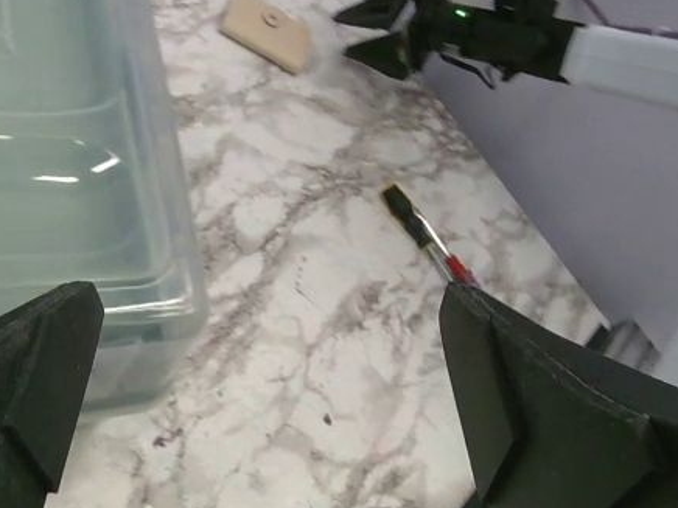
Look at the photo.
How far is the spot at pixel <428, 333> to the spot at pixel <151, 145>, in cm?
Around 41.2 cm, point to point.
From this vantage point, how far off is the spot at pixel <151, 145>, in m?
The camera is 0.321 m from the spot at pixel <151, 145>.
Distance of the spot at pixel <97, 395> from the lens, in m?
The spot at pixel <97, 395> sits about 0.367 m away.
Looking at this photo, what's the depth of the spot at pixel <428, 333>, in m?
0.655 m from the camera.
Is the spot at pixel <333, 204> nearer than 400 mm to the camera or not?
No
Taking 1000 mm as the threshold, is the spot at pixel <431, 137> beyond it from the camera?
No
